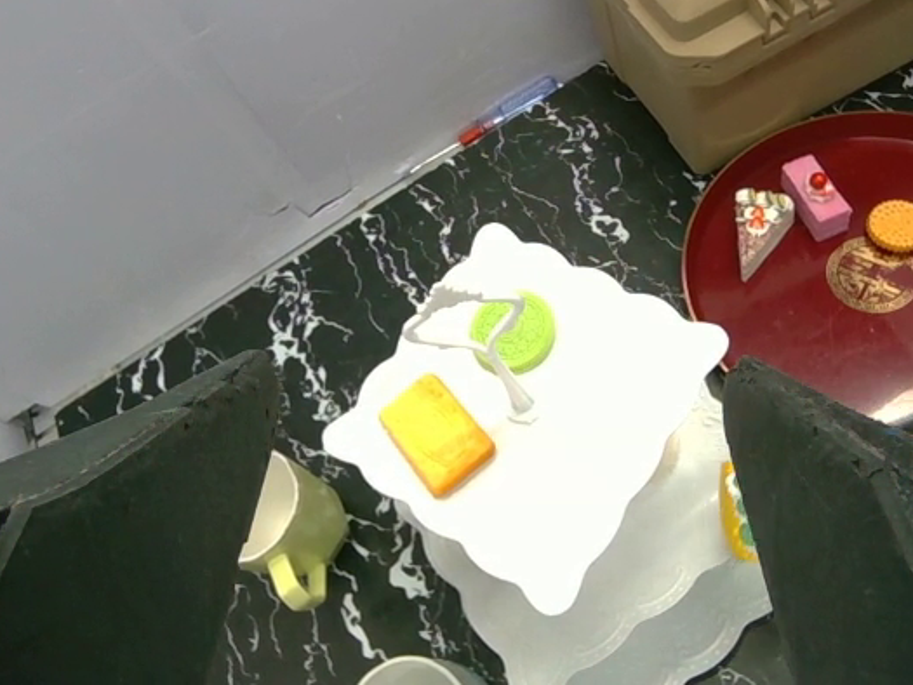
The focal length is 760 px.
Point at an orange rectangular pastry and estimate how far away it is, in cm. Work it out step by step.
Position in the image: (439, 437)
Edge pixels: (407, 459), (465, 409)
Apparent size = √((465 - 407)² + (459 - 409)²) = 77 px
Actual size ≈ 3.6 cm
Distance from the camera = focal length · actual size / apparent size = 760 · 3.6 / 77 = 35.5 cm
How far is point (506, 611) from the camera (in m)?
0.43
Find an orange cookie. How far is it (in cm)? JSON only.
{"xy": [899, 228], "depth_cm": 60.8}
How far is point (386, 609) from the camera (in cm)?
58.4
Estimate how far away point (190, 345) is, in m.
0.76
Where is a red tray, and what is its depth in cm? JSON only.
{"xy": [863, 320], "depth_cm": 59.3}
